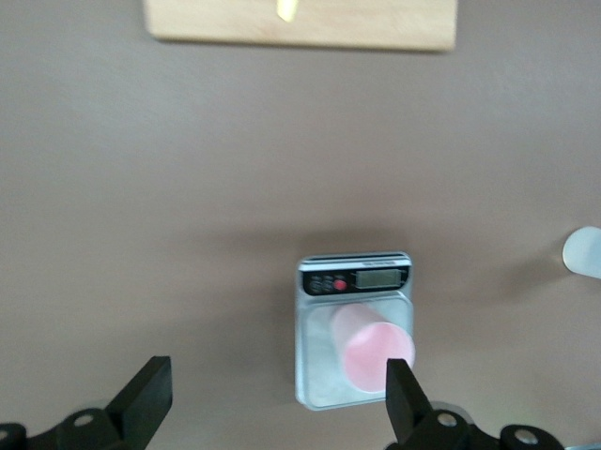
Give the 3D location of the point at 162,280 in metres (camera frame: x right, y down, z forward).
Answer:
(-0.163, 0.060, 0.420)

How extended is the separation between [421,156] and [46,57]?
416mm

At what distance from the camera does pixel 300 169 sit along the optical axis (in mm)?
424

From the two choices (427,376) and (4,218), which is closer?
(4,218)

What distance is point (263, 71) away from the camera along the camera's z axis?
39.4 cm

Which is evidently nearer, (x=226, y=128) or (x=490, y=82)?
(x=226, y=128)

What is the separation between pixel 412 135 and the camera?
44.1cm

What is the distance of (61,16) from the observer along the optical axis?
13.72 inches

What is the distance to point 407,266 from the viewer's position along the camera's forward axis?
0.445 metres

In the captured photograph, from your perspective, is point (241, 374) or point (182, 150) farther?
point (241, 374)

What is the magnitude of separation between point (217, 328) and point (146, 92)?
0.279 metres

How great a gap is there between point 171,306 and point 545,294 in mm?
522

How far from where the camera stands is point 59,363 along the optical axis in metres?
0.417

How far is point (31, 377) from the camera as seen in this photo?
414 millimetres

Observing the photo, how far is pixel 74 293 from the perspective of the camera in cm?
40.4

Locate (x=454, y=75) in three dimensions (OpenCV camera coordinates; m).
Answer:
(0.181, -0.185, 0.435)

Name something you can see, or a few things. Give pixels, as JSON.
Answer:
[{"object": "cup", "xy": [375, 349]}]

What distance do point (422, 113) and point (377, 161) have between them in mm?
79
